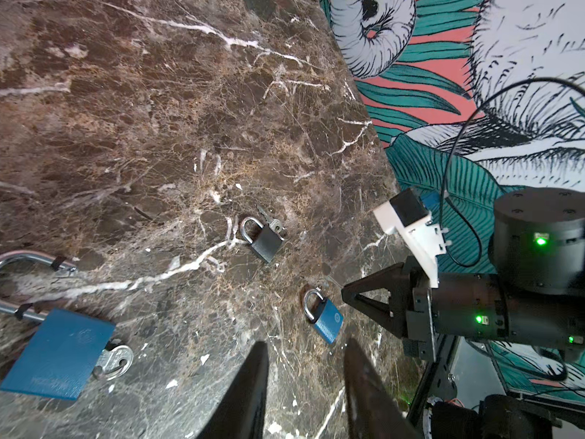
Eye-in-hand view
- Were the seated key at pixel column 114, row 361 and the small blue padlock at pixel column 324, row 315 swapped, would the camera then see the seated key at pixel column 114, row 361 to the left or right of the small blue padlock at pixel column 324, row 315?
= right
- Which direction, left or right, in the camera's frame, would you tell someone to slide the gripper so it sits level with the seated key at pixel column 114, row 361 side to side?
= left
- Imagine walking toward the camera from a point far beyond both objects along its line of sight. Which would you reach second, the large blue padlock at pixel column 58, row 353 or the small blue padlock at pixel column 324, row 315?
= the large blue padlock
- Is it wrong to say that the small blue padlock at pixel column 324, row 315 sits right of the large blue padlock at pixel column 58, row 353 from the camera's point of view?
= no
